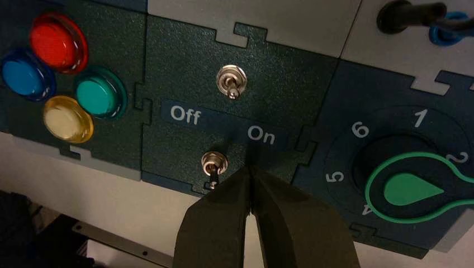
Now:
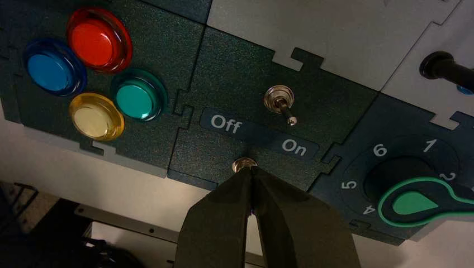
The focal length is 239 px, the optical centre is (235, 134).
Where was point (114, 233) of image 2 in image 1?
[108, 253]
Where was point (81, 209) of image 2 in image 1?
[79, 226]
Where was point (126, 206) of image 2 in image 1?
[109, 217]
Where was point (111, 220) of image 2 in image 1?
[106, 238]
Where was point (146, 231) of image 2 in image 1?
[139, 253]
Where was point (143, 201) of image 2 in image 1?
[124, 211]
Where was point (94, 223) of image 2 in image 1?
[89, 241]
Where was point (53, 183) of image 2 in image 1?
[43, 193]
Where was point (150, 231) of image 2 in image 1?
[143, 254]
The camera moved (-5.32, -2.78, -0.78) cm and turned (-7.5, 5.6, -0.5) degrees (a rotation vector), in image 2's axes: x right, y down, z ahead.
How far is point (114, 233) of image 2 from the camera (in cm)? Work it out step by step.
Match in image 1: (108, 253)
Lens distortion: small
Corrected for the turn = (108, 253) rotated by (7.5, -5.6, 0.5) degrees = (84, 220)
Shift in x = 84 − 114 = -30 px
Pixels from centre = 84 − 235 = -151 px
Depth = (focal length × move right − pixels from centre × move ahead) ÷ shift = (239 × (-5.32) − (-151) × (-0.78)) ÷ (-30) = (-1271.48 − 117.78) ÷ (-30) = -1389.26 ÷ (-30) = 46.3 cm
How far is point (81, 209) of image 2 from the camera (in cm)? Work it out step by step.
Match in image 1: (79, 226)
Lens distortion: small
Corrected for the turn = (79, 226) rotated by (7.5, -5.6, 0.5) degrees = (50, 195)
Shift in x = 50 − 81 = -31 px
Pixels from centre = 50 − 235 = -185 px
Depth = (focal length × move right − pixels from centre × move ahead) ÷ shift = (239 × (-5.32) − (-185) × (-0.78)) ÷ (-31) = (-1271.48 − 144.3) ÷ (-31) = -1415.78 ÷ (-31) = 45.7 cm
